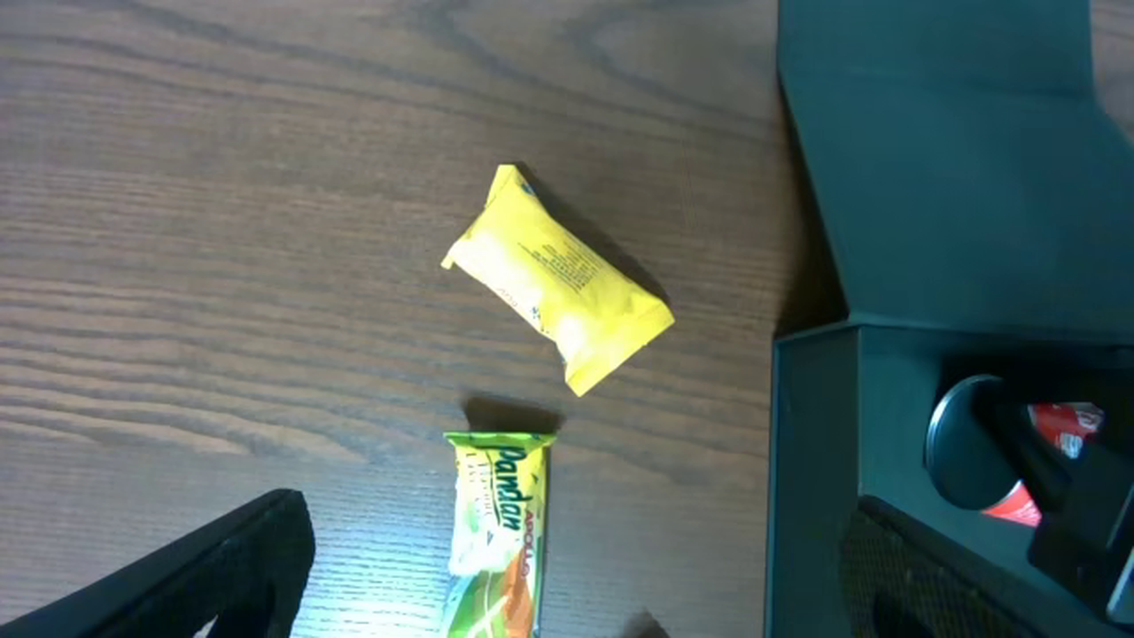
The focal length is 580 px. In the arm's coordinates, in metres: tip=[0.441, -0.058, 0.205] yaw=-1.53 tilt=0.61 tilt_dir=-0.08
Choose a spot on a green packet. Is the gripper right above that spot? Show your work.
Green packet: at (502, 459)
Going straight down, the gripper lands at: (534, 445)
Gap right in the picture ≈ -0.016 m
Gap up in the picture ≈ -0.006 m
Picture right, in the arm's axes = (cos(yaw), sin(yaw)) = (cos(-1.53), sin(-1.53)) = (0.041, -0.999)
Picture up, in the arm's axes = (-sin(yaw), cos(yaw)) = (0.999, 0.041)
Move = gap right · picture right + gap up · picture up = -0.016 · (0.041, -0.999) + (-0.006) · (0.999, 0.041) = (-0.007, 0.016) m
Target = tip + move = (0.441, -0.058) + (-0.007, 0.016) = (0.434, -0.042) m
Length of the move = √((-0.007)² + 0.016²) = 0.017 m
Lined up (within 0.02 m)? 0.017 < 0.02, so yes
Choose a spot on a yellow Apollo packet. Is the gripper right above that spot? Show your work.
Yellow Apollo packet: at (592, 311)
Going straight down, the gripper lands at: (534, 445)
Gap right in the picture ≈ 0.027 m
Gap up in the picture ≈ 0.066 m
Picture right, in the arm's axes = (cos(yaw), sin(yaw)) = (cos(-1.53), sin(-1.53)) = (0.041, -0.999)
Picture up, in the arm's axes = (-sin(yaw), cos(yaw)) = (0.999, 0.041)
Move = gap right · picture right + gap up · picture up = 0.027 · (0.041, -0.999) + 0.066 · (0.999, 0.041) = (0.067, -0.024) m
Target = tip + move = (0.441, -0.058) + (0.067, -0.024) = (0.508, -0.082) m
Length of the move = √(0.067² + (-0.024)²) = 0.071 m
Lined up (within 0.02 m)? 0.071 ≥ 0.02, so no
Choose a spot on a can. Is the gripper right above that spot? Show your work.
Can: at (978, 484)
Going straight down, the gripper lands at: (534, 445)
Gap right in the picture ≈ 0.188 m
Gap up in the picture ≈ -0.013 m
Picture right, in the arm's axes = (cos(yaw), sin(yaw)) = (cos(-1.53), sin(-1.53)) = (0.041, -0.999)
Picture up, in the arm's axes = (-sin(yaw), cos(yaw)) = (0.999, 0.041)
Move = gap right · picture right + gap up · picture up = 0.188 · (0.041, -0.999) + (-0.013) · (0.999, 0.041) = (-0.005, -0.188) m
Target = tip + move = (0.441, -0.058) + (-0.005, -0.188) = (0.436, -0.246) m
Length of the move = √((-0.005)² + (-0.188)²) = 0.188 m
Lined up (within 0.02 m)? 0.188 ≥ 0.02, so no
